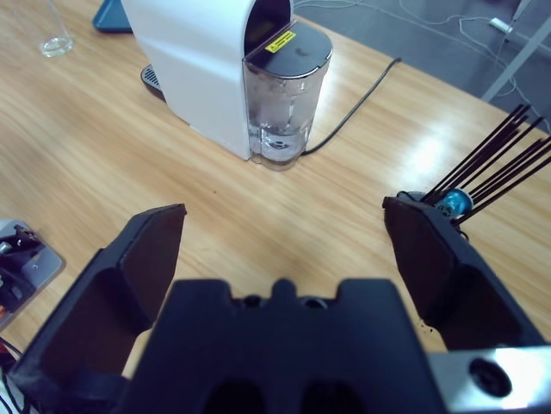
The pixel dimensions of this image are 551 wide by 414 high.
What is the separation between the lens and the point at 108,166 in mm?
395

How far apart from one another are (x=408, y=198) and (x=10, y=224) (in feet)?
1.838

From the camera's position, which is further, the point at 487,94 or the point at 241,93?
the point at 487,94

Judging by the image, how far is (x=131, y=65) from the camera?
0.500m

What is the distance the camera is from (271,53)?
0.276 metres

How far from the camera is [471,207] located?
28.5 centimetres

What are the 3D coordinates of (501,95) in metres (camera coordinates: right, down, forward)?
(1.530, -0.865, 1.749)

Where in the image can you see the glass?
(56, 39)

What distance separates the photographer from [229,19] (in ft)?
0.813

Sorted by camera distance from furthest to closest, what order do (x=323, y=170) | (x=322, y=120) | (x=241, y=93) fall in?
(x=322, y=120) → (x=323, y=170) → (x=241, y=93)

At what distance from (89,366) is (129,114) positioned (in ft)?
1.619

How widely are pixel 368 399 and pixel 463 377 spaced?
19mm

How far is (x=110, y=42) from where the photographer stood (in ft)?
1.735

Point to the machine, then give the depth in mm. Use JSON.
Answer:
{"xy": [207, 70], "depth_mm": 303}

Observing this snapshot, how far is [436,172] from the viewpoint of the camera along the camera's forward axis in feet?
1.415

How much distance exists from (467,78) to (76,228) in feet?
7.846

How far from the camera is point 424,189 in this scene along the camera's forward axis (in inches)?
16.35

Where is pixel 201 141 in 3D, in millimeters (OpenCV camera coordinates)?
(-136, -129, 428)

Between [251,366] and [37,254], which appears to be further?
[37,254]
